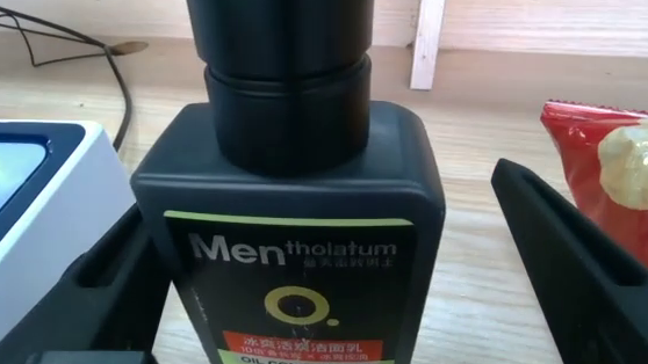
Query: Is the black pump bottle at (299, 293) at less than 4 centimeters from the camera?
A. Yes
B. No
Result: B.
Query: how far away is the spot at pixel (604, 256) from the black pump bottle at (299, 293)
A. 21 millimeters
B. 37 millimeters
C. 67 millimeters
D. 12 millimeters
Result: C.
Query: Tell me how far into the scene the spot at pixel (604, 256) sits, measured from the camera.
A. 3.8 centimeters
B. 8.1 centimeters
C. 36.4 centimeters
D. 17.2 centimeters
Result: B.
